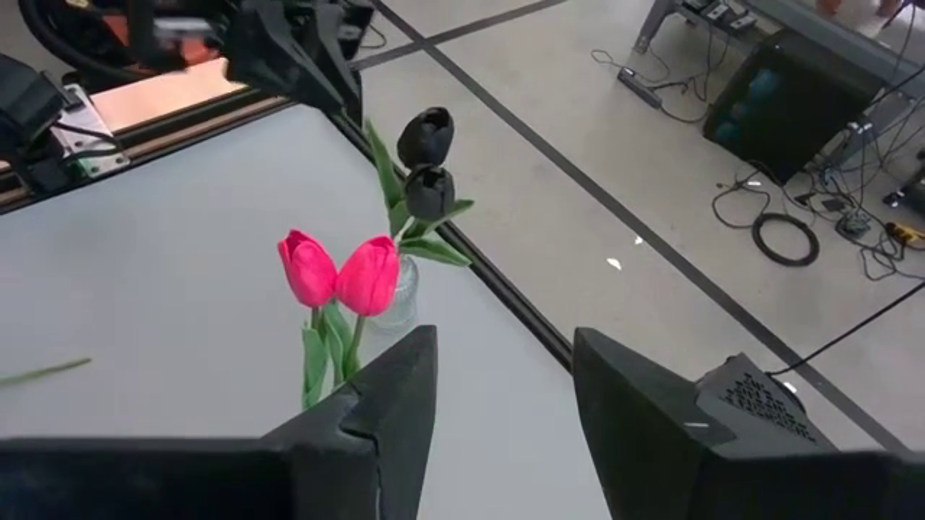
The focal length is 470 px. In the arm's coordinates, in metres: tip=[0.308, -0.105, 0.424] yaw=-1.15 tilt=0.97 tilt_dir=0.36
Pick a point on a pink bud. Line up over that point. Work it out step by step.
Pink bud: pixel (367, 279)
Where the gripper would land: below the image
Error right in the image ≈ -0.054 m
Error up in the image ≈ 0.093 m
Image right, in the arm's axes = (cos(yaw), sin(yaw)) = (cos(-1.15), sin(-1.15)) = (0.408, -0.913)
Image up, in the arm's axes = (-sin(yaw), cos(yaw)) = (0.913, 0.408)
Move = error right × image right + error up × image up = -0.054 × (0.408, -0.913) + 0.093 × (0.913, 0.408) = (0.063, 0.087) m
Target = tip + move = (0.308, -0.105) + (0.063, 0.087) = (0.371, -0.018) m
Distance to move = √(0.063² + 0.087²) = 0.107 m
Lined up already (within 0.02 m)? 0.107 ≥ 0.02, so no
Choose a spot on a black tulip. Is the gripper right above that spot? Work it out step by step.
Black tulip: pixel (425, 139)
Where the gripper would land: below the image
Error right in the image ≈ -0.027 m
Error up in the image ≈ 0.185 m
Image right, in the arm's axes = (cos(yaw), sin(yaw)) = (cos(-1.15), sin(-1.15)) = (0.408, -0.913)
Image up, in the arm's axes = (-sin(yaw), cos(yaw)) = (0.913, 0.408)
Move = error right × image right + error up × image up = -0.027 × (0.408, -0.913) + 0.185 × (0.913, 0.408) = (0.158, 0.100) m
Target = tip + move = (0.308, -0.105) + (0.158, 0.100) = (0.466, -0.005) m
Distance to move = √(0.158² + 0.100²) = 0.187 m
Lined up (within 0.02 m)? 0.187 ≥ 0.02, so no
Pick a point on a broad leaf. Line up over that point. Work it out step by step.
Broad leaf: pixel (425, 247)
Where the gripper would land: below the image
Error right in the image ≈ -0.023 m
Error up in the image ≈ 0.177 m
Image right, in the arm's axes = (cos(yaw), sin(yaw)) = (cos(-1.15), sin(-1.15)) = (0.408, -0.913)
Image up, in the arm's axes = (-sin(yaw), cos(yaw)) = (0.913, 0.408)
Move = error right × image right + error up × image up = -0.023 × (0.408, -0.913) + 0.177 × (0.913, 0.408) = (0.152, 0.093) m
Target = tip + move = (0.308, -0.105) + (0.152, 0.093) = (0.460, -0.012) m
Distance to move = √(0.152² + 0.093²) = 0.178 m
Lined up already (within 0.02 m)? 0.178 ≥ 0.02, so no
